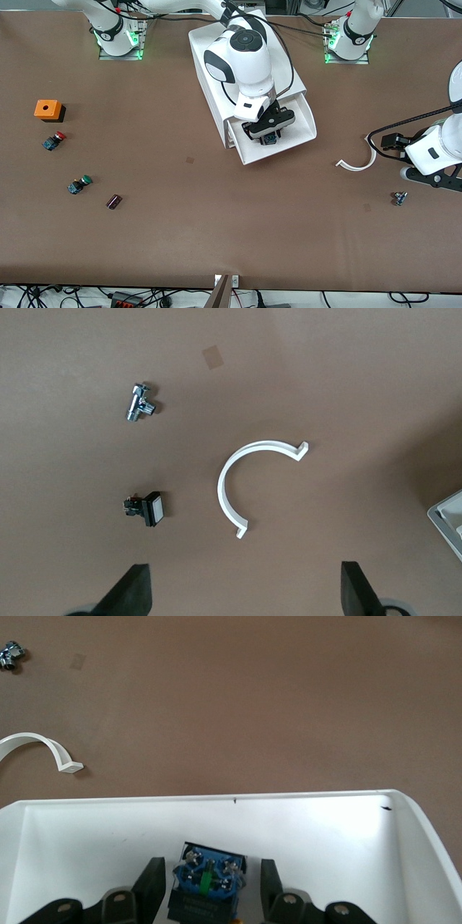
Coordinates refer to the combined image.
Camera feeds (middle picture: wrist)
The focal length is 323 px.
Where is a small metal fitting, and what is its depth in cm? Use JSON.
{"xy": [139, 401], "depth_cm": 47.8}
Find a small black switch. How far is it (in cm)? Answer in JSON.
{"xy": [147, 508], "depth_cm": 51.4}
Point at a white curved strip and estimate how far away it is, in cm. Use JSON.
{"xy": [222, 483], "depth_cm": 52.0}
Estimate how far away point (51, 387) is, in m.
0.487
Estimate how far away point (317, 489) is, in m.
0.531
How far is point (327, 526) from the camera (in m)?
0.553
